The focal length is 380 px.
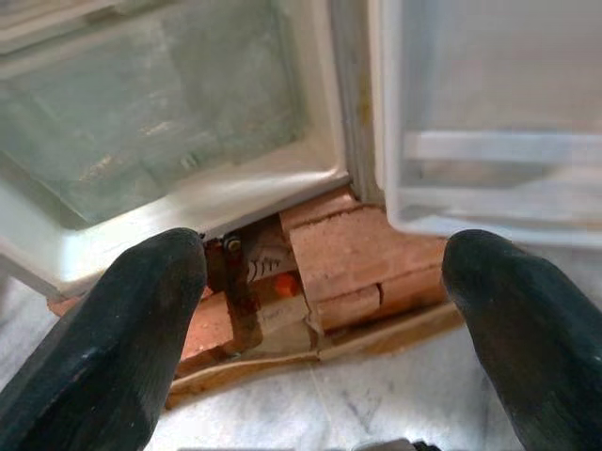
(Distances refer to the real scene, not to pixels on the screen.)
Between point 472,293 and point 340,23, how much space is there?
32.1 centimetres

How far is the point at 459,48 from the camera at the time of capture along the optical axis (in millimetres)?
266

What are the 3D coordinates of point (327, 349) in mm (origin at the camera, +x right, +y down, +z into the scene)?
(36, 186, 575)

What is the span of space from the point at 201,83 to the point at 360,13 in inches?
8.38

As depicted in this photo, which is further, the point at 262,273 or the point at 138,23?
the point at 262,273

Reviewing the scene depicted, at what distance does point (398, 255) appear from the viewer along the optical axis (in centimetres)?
49.1

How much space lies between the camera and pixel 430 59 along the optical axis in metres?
0.273

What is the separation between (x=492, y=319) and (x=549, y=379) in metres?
0.018

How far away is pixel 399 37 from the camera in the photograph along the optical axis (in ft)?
0.837

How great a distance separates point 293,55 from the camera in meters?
0.467

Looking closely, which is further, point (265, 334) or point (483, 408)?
point (265, 334)

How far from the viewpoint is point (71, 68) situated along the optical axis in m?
0.396

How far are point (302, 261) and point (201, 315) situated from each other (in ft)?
0.721

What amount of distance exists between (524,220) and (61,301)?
56.6 cm

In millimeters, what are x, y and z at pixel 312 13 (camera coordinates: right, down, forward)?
(8, -187, 336)

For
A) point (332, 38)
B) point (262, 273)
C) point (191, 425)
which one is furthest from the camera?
point (262, 273)

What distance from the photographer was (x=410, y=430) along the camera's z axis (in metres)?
0.537

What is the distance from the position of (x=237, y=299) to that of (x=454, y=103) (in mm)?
499

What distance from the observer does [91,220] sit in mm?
540

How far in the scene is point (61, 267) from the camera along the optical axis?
1.630ft

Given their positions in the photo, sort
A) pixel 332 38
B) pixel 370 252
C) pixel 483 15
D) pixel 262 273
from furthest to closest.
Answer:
1. pixel 262 273
2. pixel 370 252
3. pixel 332 38
4. pixel 483 15

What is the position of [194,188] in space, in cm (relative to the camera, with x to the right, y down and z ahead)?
(-15.8, -5.3, 55.3)

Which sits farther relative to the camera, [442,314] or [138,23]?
[442,314]
